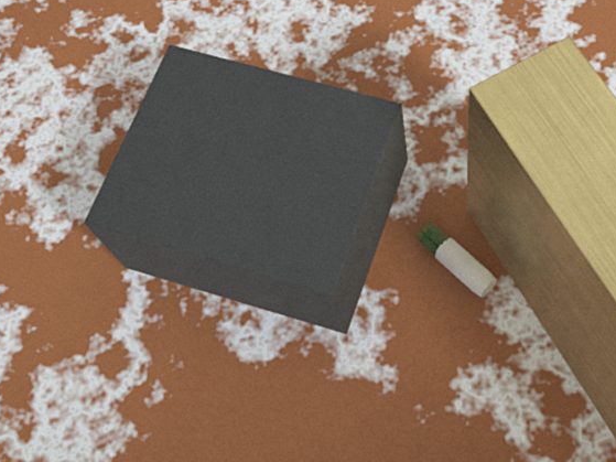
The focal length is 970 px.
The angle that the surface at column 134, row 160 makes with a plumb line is 90°.
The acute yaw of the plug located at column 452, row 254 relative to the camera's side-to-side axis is 47°.
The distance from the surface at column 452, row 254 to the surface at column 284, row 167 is 11cm.
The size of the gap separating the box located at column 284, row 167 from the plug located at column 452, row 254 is 2cm.
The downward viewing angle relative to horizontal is 67°.
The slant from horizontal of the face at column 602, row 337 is 90°.
